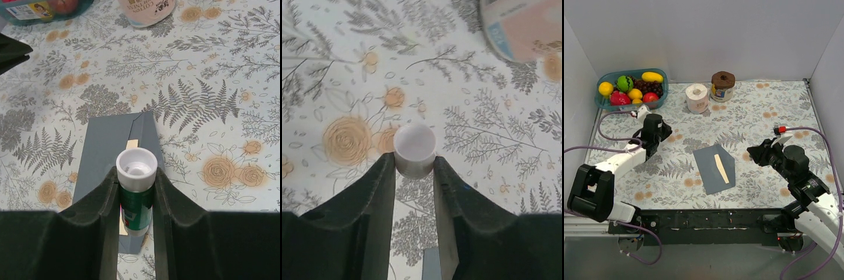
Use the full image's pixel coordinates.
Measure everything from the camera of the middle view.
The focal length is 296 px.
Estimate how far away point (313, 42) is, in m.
0.223
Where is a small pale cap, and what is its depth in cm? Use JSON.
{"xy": [414, 143], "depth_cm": 14.1}
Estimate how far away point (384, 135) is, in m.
0.254
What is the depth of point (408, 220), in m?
0.264
